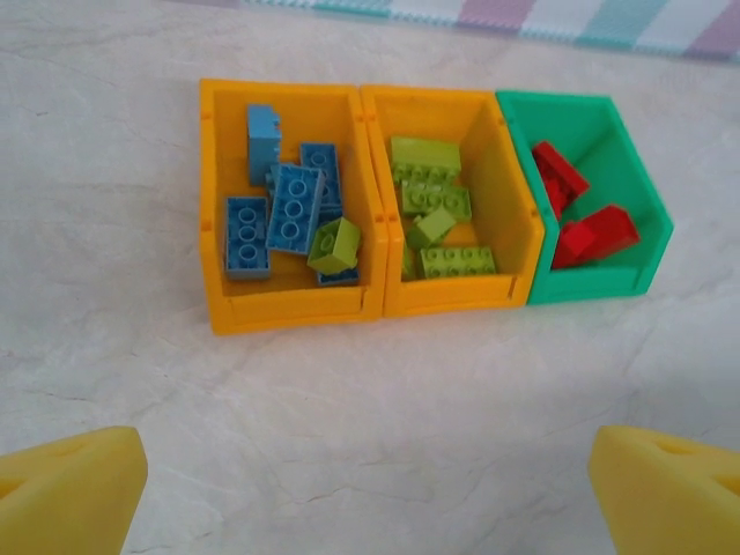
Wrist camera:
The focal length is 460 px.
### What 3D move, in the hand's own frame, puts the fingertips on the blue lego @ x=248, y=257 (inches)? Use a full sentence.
The hand-frame displacement from the fingertips to the blue lego @ x=248, y=257 is 3.5 in to the left, 2.6 in down and 9.9 in forward.

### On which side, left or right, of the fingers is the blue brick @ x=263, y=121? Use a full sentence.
From the hand's current position, the blue brick @ x=263, y=121 is to the left.

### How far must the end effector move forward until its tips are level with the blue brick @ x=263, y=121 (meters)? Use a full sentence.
The approach-axis offset between the TCP and the blue brick @ x=263, y=121 is 0.289 m.

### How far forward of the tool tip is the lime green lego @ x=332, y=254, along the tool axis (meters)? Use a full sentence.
The lime green lego @ x=332, y=254 lies ahead of the gripper tips, along the gripper axis, by 0.221 m.

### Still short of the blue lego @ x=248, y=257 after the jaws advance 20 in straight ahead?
Nope

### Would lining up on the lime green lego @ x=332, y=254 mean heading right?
Nope

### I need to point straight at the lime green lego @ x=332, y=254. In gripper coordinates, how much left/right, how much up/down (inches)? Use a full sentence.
Aligning the claw with the lime green lego @ x=332, y=254 in gripper coordinates takes 0.8 in to the left and 2.0 in down.

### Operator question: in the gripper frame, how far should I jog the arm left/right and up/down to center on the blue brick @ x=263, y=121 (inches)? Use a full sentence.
To line the gripper up with the blue brick @ x=263, y=121 in its own frame, it should move 3.0 in to the left and 1.2 in up.

